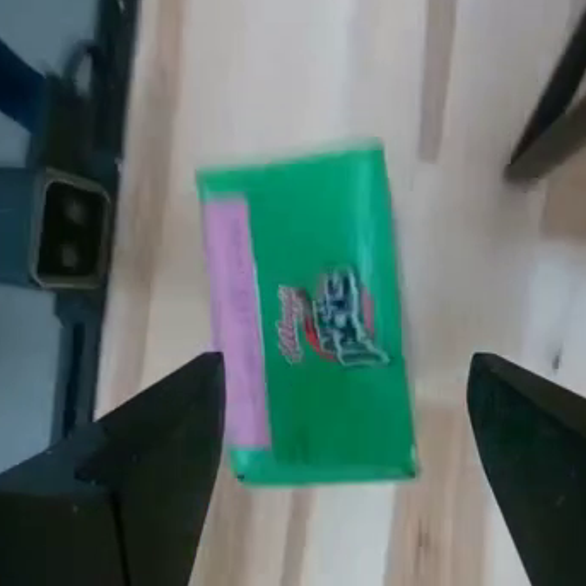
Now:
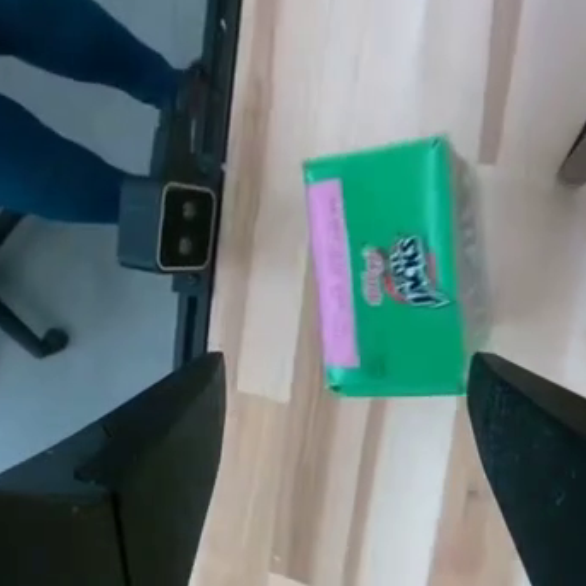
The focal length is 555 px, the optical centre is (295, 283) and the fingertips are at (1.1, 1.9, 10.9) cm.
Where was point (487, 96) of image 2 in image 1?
[425, 89]
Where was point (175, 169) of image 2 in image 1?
[58, 162]
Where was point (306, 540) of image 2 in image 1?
out of view
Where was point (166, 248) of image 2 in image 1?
[45, 258]
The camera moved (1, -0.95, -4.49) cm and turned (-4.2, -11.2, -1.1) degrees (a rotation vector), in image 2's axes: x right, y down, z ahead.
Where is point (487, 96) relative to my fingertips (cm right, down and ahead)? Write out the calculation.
In image 1: (425, 89)
Lens distortion: small
With the camera's turn undone = (425, 89) rotated by (4.2, 11.2, 1.1) degrees = (557, 30)
Disparity in x = 557 - 487 = 70 px
Pixels from centre = 557 - 295 = 262 px
Depth = (focal length · move right - pixels from centre · move ahead) / disparity = (555 · 1 - 262 · (-4.49)) / 70 = (555 - (-1176.38)) / 70 = 1731.38 / 70 = 24.7 cm
Right of the camera = (x - centre x) · depth / focal length = (487 - 295) · 24.7 / 555 = 8.5 cm
Down from the camera = (y - centre y) · depth / focal length = (96 - 283) · 24.7 / 555 = -8.3 cm
From the fingertips = (right, down, depth) - fingertips = (8.5, -8.3, 24.7) - (1.1, 1.9, 10.9) = (7.4, -10.2, 13.8) cm
Between the fingers? no
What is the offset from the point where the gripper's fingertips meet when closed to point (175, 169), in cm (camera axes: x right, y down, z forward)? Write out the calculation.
In image 1: (58, 162)
Lens distortion: small
With the camera's turn undone = (58, 162) rotated by (4.2, 11.2, 1.1) degrees = (177, 124)
Disparity in y = 124 - 169 = -45 px
Pixels from centre = 124 - 283 = -159 px
Depth = (focal length · move down - pixels from centre · move ahead) / disparity = (555 · (-0.95) - (-159) · (-4.49)) / (-45) = (-527.25 - 713.91) / (-45) = -1241.16 / (-45) = 27.6 cm
Right of the camera = (x - centre x) · depth / focal length = (175 - 295) · 27.6 / 555 = -6.0 cm
Down from the camera = (y - centre y) · depth / focal length = (169 - 283) · 27.6 / 555 = -5.7 cm
From the fingertips = (right, down, depth) - fingertips = (-6.0, -5.7, 27.6) - (1.1, 1.9, 10.9) = (-7.1, -7.6, 16.7) cm
Between the fingers? no
